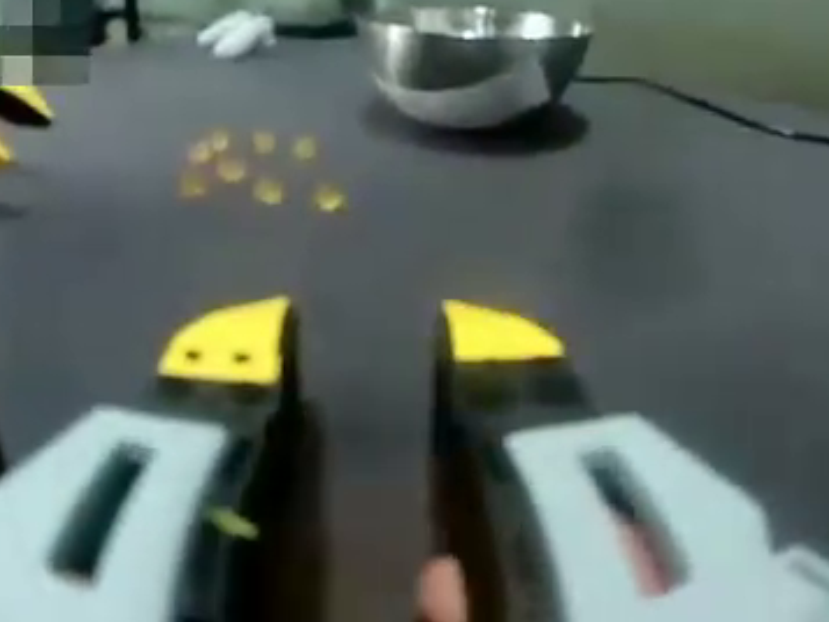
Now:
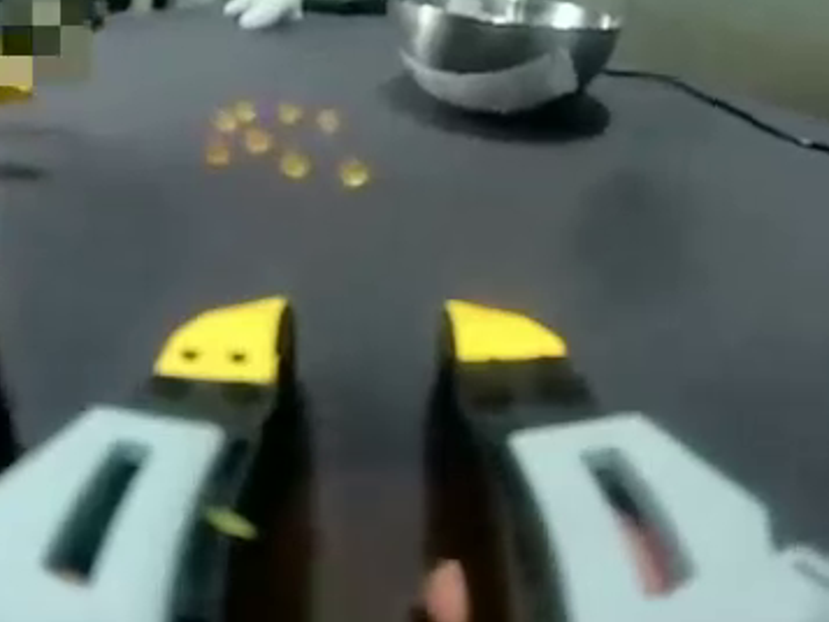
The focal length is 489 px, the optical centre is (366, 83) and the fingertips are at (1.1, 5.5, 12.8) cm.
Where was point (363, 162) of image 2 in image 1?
[335, 187]
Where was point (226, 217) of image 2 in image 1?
[204, 246]
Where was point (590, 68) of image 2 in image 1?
[563, 77]
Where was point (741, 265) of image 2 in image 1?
[731, 261]
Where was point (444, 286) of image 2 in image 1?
[434, 293]
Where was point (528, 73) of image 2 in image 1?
[500, 85]
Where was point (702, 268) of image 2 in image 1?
[690, 266]
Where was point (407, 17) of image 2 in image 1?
[376, 37]
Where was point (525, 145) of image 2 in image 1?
[503, 157]
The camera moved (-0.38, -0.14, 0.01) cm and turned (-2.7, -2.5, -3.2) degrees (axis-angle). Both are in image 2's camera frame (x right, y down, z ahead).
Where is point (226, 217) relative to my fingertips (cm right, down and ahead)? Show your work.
In image 1: (204, 246)
Lens distortion: too large to triangulate
Depth ≈ 23.5 cm
Right of the camera ≈ -7.1 cm
Down from the camera ≈ 6.8 cm
Offset = (right, down, depth) - fingertips = (-7.1, 6.8, 23.5) - (1.1, 5.5, 12.8) = (-8.2, 1.3, 10.7) cm
Would closing now pinch that exact spot? no
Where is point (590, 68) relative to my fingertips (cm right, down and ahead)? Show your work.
In image 1: (563, 77)
Lens distortion: too large to triangulate
Depth ≈ 33.5 cm
Right of the camera ≈ 16.6 cm
Down from the camera ≈ -1.1 cm
Offset = (right, down, depth) - fingertips = (16.6, -1.1, 33.5) - (1.1, 5.5, 12.8) = (15.5, -6.6, 20.7) cm
Would closing now pinch that exact spot? no
